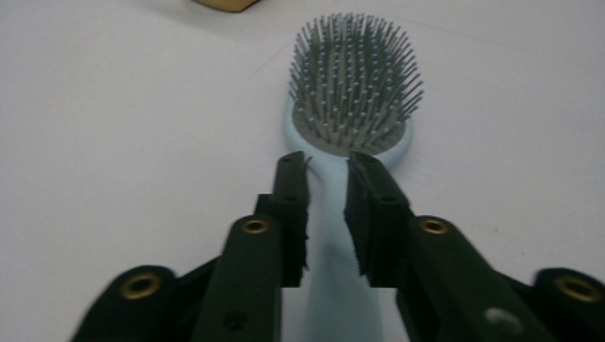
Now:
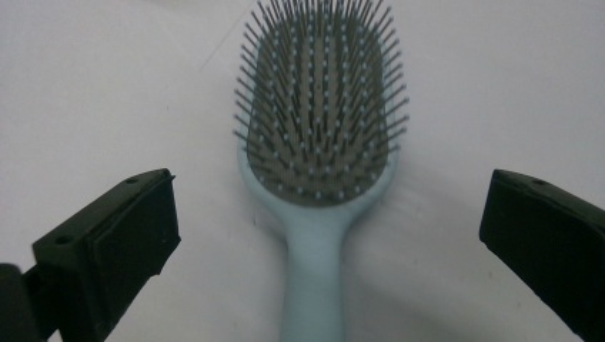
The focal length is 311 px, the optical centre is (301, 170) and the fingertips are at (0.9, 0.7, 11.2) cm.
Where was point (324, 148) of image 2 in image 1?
[355, 112]
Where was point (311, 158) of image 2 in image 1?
[345, 119]
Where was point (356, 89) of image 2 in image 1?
[381, 76]
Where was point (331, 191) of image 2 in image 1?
[361, 144]
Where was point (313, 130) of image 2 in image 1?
[347, 101]
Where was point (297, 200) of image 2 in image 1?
[332, 150]
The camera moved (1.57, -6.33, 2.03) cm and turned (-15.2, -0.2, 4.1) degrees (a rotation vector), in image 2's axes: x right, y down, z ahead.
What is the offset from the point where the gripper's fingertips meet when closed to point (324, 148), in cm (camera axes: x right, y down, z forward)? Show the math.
Same point in image 1: (355, 112)
Lens distortion: small
Without the rotation = (355, 112) rotated by (15.2, 0.2, -4.1) degrees = (353, 16)
Shift in y = 16 - 148 = -132 px
Pixels from centre = 16 - 170 = -154 px
Depth = (focal length * move down - pixels from centre * move ahead) / shift = (311 * (-6.33) - (-154) * 2.03) / (-132) = (-1968.63 - (-312.62)) / (-132) = -1656.01 / (-132) = 12.5 cm
Right of the camera = (x - centre x) * depth / focal length = (324 - 301) * 12.5 / 311 = 0.9 cm
Down from the camera = (y - centre y) * depth / focal length = (148 - 170) * 12.5 / 311 = -0.9 cm
From the fingertips = (right, down, depth) - fingertips = (0.9, -0.9, 12.5) - (0.9, 0.7, 11.2) = (0.0, -1.6, 1.3) cm
Would closing now pinch that exact spot? no
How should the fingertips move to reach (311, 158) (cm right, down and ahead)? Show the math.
Same point in image 1: (345, 119)
Lens distortion: small
Without the rotation = (345, 119) rotated by (15.2, 0.2, -4.1) degrees = (343, 25)
Shift in y = 25 - 158 = -133 px
Pixels from centre = 25 - 170 = -145 px
Depth = (focal length * move down - pixels from centre * move ahead) / shift = (311 * (-6.33) - (-145) * 2.03) / (-133) = (-1968.63 - (-294.35)) / (-133) = -1674.28 / (-133) = 12.6 cm
Right of the camera = (x - centre x) * depth / focal length = (311 - 301) * 12.6 / 311 = 0.4 cm
Down from the camera = (y - centre y) * depth / focal length = (158 - 170) * 12.6 / 311 = -0.5 cm
From the fingertips = (right, down, depth) - fingertips = (0.4, -0.5, 12.6) - (0.9, 0.7, 11.2) = (-0.5, -1.2, 1.4) cm
Would closing now pinch that exact spot? no
